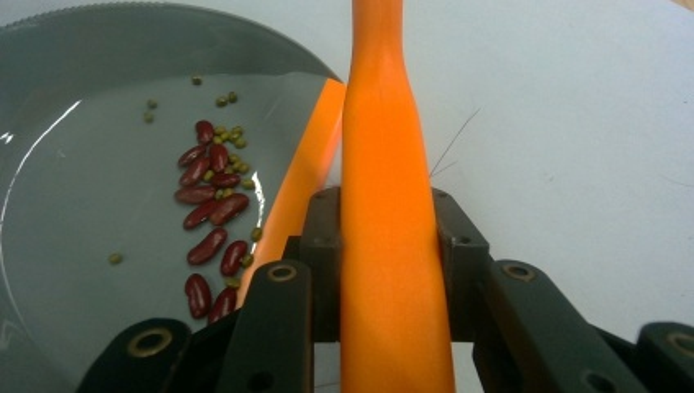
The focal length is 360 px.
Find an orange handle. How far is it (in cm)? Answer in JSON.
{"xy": [393, 318], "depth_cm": 7.1}
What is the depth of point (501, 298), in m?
0.064
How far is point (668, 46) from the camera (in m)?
0.236
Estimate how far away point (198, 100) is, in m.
0.185
